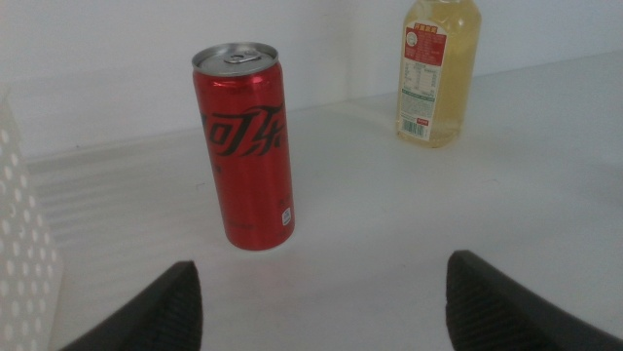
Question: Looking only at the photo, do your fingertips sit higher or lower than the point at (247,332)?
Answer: In the photo, the fingertips appear higher than the point at (247,332).

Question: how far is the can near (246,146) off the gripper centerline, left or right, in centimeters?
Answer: Should be 4.4 centimeters left.

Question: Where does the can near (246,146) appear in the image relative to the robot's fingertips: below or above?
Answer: The can near (246,146) appears above the robot's fingertips in the image.

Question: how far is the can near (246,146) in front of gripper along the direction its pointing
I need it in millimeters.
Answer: Close to 165 millimeters.

